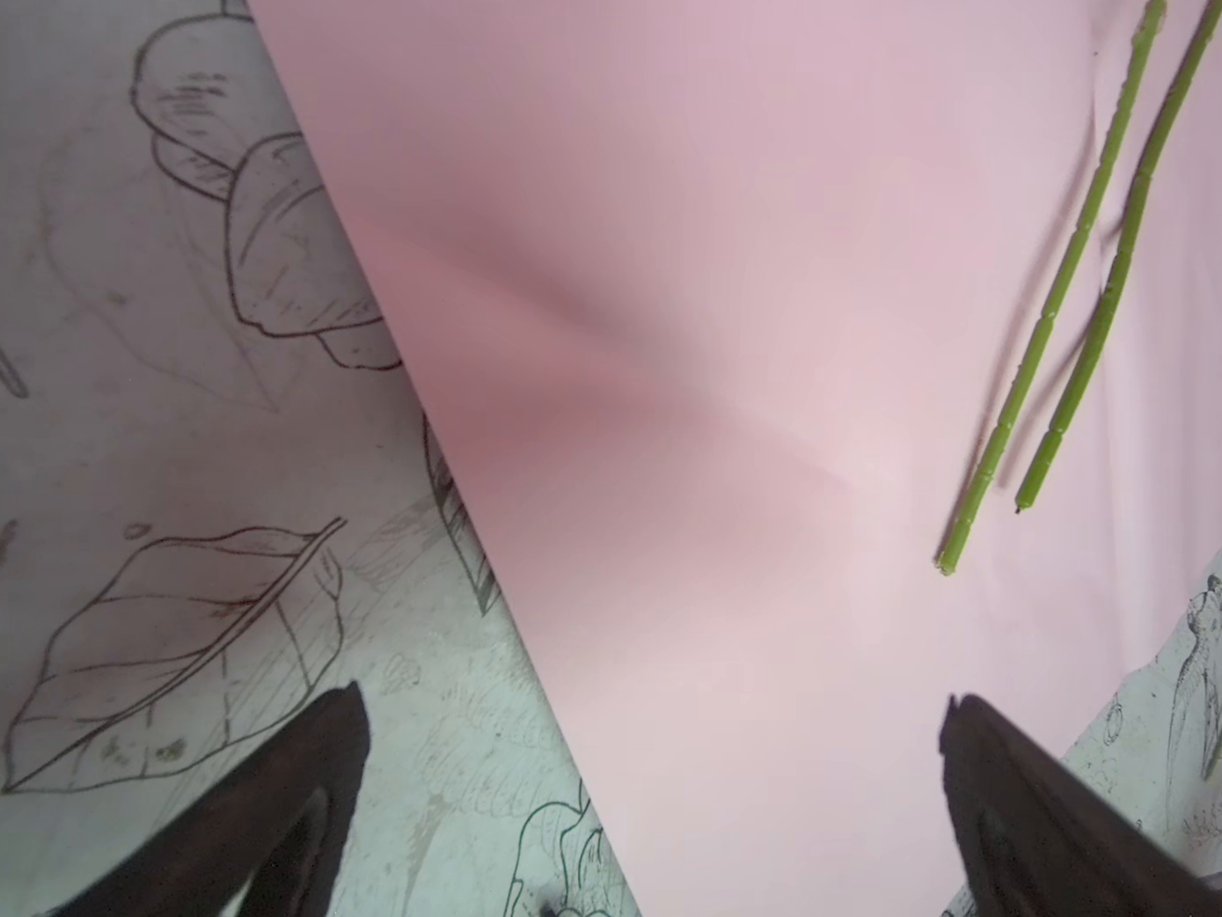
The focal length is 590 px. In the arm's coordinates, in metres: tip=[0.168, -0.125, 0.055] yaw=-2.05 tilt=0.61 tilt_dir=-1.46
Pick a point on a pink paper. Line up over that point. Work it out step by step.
Pink paper: at (698, 126)
Where the gripper would land: (536, 600)
Gap right in the image ≈ 0.042 m
Gap up in the image ≈ 0.102 m
Image right, in the arm's axes = (cos(yaw), sin(yaw)) = (cos(-2.05), sin(-2.05)) = (-0.461, -0.887)
Image up, in the arm's axes = (-sin(yaw), cos(yaw)) = (0.887, -0.461)
Move = gap right × image right + gap up × image up = 0.042 × (-0.461, -0.887) + 0.102 × (0.887, -0.461) = (0.071, -0.084) m
New position = tip + move = (0.168, -0.125) + (0.071, -0.084) = (0.239, -0.209) m
Distance to move = √(0.071² + (-0.084)²) = 0.110 m
Lined up to begin with (within 0.02 m)? 0.110 ≥ 0.02, so no
